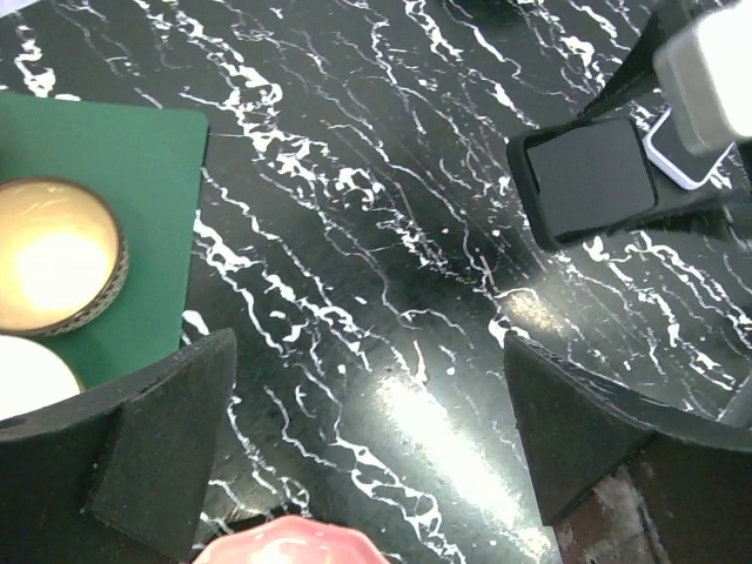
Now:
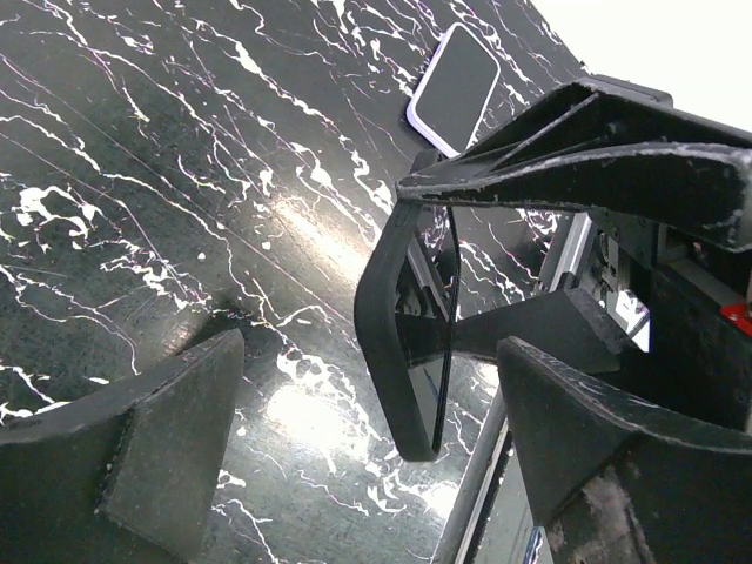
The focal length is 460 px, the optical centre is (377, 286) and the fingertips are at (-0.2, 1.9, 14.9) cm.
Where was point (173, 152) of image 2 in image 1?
[437, 155]
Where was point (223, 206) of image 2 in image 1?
[467, 198]
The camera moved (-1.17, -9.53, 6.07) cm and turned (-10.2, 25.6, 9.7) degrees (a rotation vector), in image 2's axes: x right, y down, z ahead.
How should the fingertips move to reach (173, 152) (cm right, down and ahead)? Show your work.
In image 1: (437, 155)
Lens distortion: small
With the camera's turn undone = (437, 155) rotated by (10.2, -25.6, -9.7) degrees = (188, 59)
Disparity in y = 59 - 152 = -93 px
Pixels from centre = 59 - 286 = -227 px
Depth = (focal length × move down - pixels from centre × move ahead) / disparity = (460 × (-9.53) - (-227) × 6.07) / (-93) = (-4383.8 - (-1377.89)) / (-93) = -3005.91 / (-93) = 32.3 cm
Right of the camera ≈ -14.5 cm
Down from the camera ≈ -9.5 cm
From the fingertips = (right, down, depth) - fingertips = (-14.5, -9.5, 32.3) - (-0.2, 1.9, 14.9) = (-14.3, -11.4, 17.4) cm
Is that point where the fingertips would close? no
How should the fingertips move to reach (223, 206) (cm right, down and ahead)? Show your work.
In image 1: (467, 198)
Lens distortion: small
With the camera's turn undone = (467, 198) rotated by (10.2, -25.6, -9.7) degrees = (232, 108)
Disparity in y = 108 - 206 = -98 px
Pixels from centre = 108 - 286 = -178 px
Depth = (focal length × move down - pixels from centre × move ahead) / disparity = (460 × (-9.53) - (-178) × 6.07) / (-98) = (-4383.8 - (-1080.46)) / (-98) = -3303.34 / (-98) = 33.7 cm
Right of the camera = (x - centre x) × depth / focal length = (223 - 377) × 33.7 / 460 = -11.3 cm
Down from the camera = (y - centre y) × depth / focal length = (206 - 286) × 33.7 / 460 = -5.9 cm
From the fingertips = (right, down, depth) - fingertips = (-11.3, -5.9, 33.7) - (-0.2, 1.9, 14.9) = (-11.1, -7.8, 18.8) cm
Is that point where the fingertips would close? no
